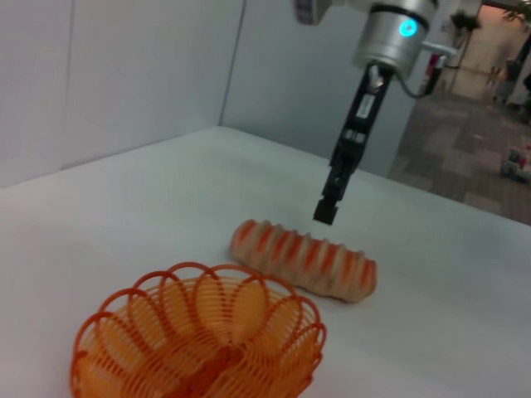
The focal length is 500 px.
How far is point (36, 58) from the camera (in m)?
0.49
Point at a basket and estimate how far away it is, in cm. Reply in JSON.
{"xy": [200, 340], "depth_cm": 34.2}
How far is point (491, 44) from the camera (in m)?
4.66
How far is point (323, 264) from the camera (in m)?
0.44
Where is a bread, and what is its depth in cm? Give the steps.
Pixel: (306, 258)
Endpoints: (232, 239), (376, 283)
Apparent span = sqrt((376 - 232)^2 + (283 - 239)^2) = 151 px
Real span: about 13.4 cm
Depth = focal length * real span / apparent span = 500 * 13.4 / 151 = 44.4 cm
